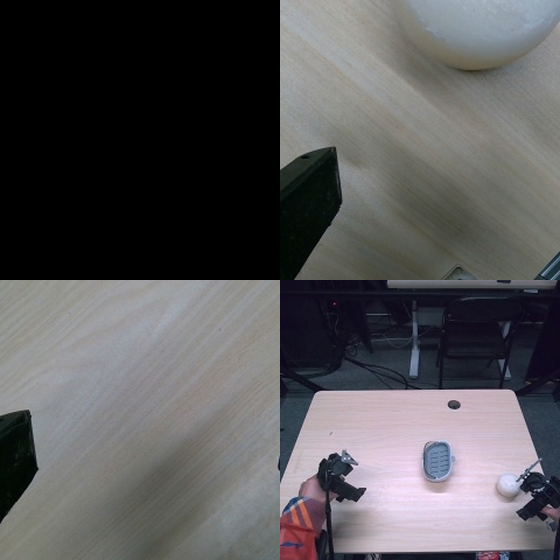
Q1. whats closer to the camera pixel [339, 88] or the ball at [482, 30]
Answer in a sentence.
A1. The ball at [482, 30] is closer to the camera.

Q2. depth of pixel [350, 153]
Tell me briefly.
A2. Around 4.9in.

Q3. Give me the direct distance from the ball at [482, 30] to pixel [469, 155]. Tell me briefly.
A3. About 2.5in apart.

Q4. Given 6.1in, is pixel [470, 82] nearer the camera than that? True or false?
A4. true

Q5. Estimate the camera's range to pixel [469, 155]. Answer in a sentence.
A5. It's 5.0in away.

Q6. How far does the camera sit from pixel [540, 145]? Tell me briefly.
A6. Depth: 5.0in.

